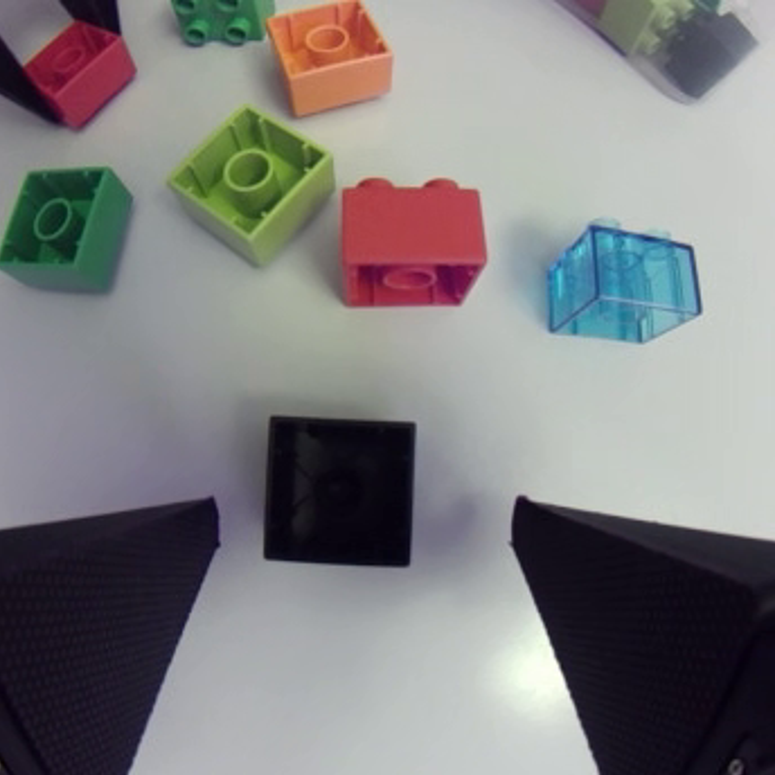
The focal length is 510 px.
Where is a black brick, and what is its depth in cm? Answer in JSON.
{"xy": [339, 490], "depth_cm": 11.0}
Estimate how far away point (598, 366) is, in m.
0.137
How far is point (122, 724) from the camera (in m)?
0.061
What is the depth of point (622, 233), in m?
0.111
